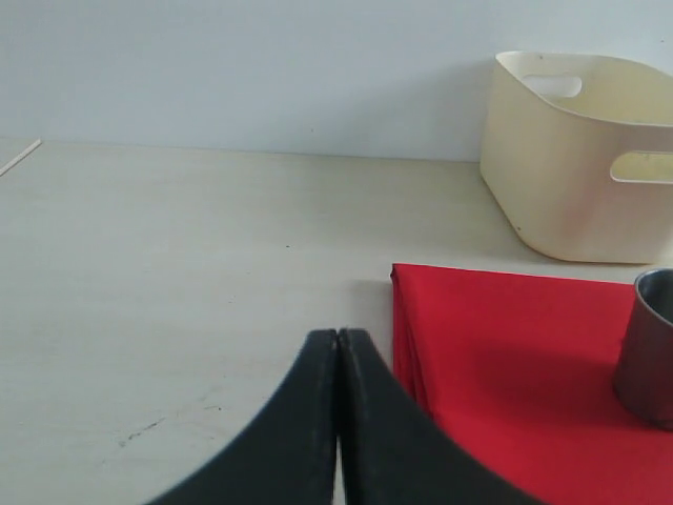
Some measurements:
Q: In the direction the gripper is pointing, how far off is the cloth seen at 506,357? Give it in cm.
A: 19.7 cm
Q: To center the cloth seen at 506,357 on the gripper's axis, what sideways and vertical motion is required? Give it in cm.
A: 11.4 cm to the right; 13.2 cm down
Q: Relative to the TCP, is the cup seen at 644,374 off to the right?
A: yep
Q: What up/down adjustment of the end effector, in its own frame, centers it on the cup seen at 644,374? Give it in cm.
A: 11.5 cm down
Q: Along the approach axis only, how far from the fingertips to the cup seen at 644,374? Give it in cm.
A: 15.6 cm
